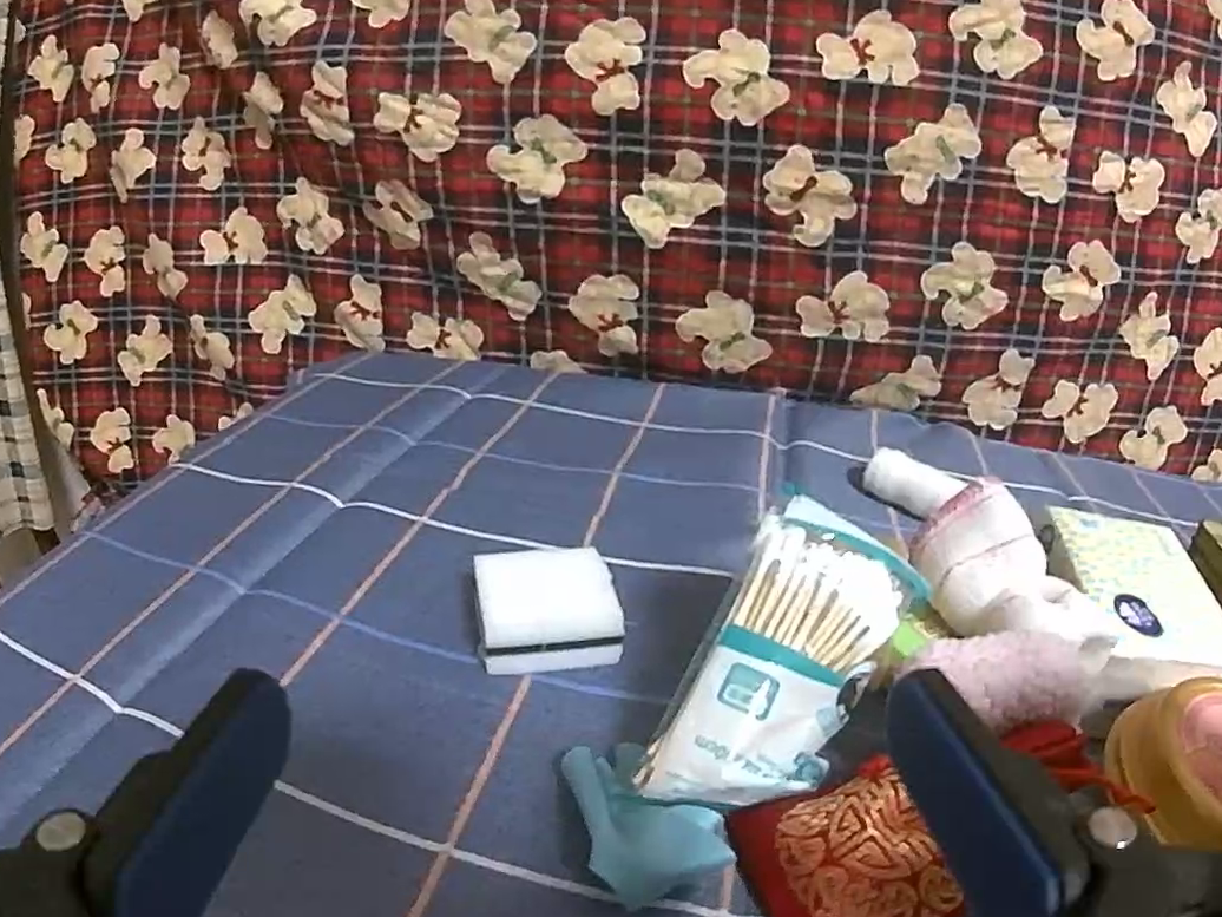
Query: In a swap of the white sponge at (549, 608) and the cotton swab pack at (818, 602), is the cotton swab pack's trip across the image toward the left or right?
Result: left
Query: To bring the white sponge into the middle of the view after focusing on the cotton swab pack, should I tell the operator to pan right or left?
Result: left
